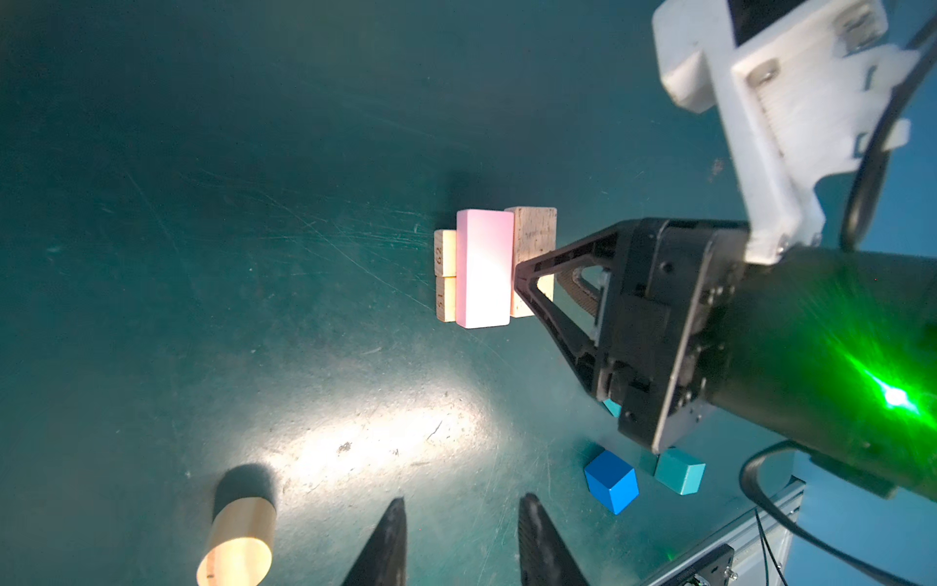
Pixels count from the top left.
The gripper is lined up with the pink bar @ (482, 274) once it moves 13 millimetres right and 26 millimetres up.
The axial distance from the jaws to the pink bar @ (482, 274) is 111 millimetres.
